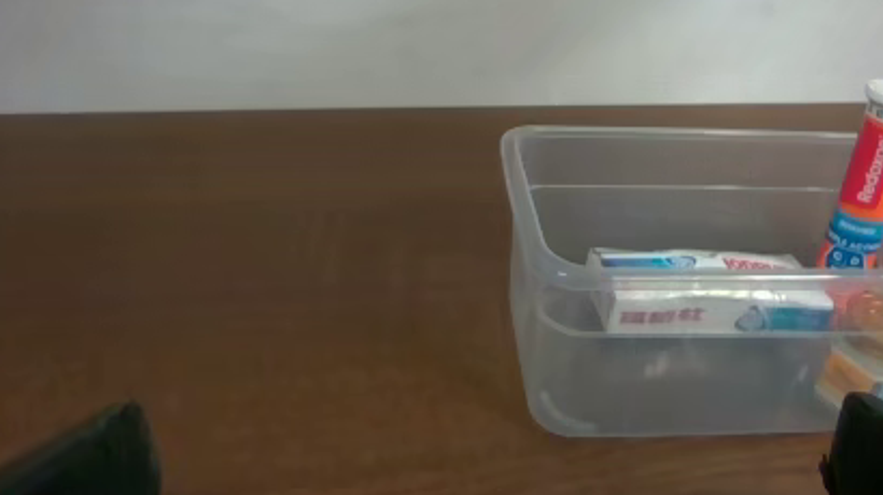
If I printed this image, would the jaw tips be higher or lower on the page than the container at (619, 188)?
lower

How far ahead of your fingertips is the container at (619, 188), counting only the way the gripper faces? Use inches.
10.8 in

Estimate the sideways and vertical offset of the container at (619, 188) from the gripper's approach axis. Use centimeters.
right 6.6 cm / down 9.7 cm

